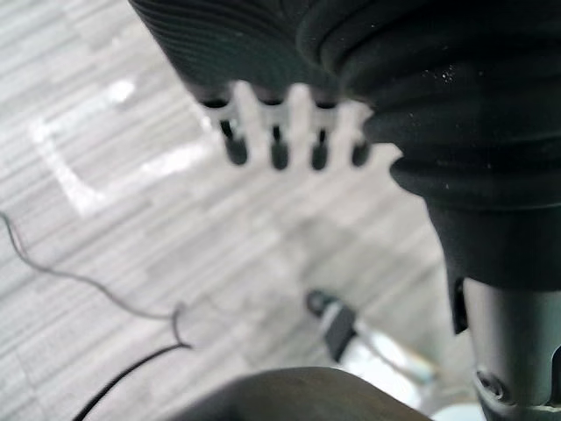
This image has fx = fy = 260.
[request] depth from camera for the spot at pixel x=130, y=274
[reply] Approximately 0.554 m.
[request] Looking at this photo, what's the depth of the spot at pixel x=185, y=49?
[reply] Approximately 0.087 m.
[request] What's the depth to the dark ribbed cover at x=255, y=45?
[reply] Approximately 0.082 m.
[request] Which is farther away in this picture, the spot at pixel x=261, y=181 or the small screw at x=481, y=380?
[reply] The spot at pixel x=261, y=181.
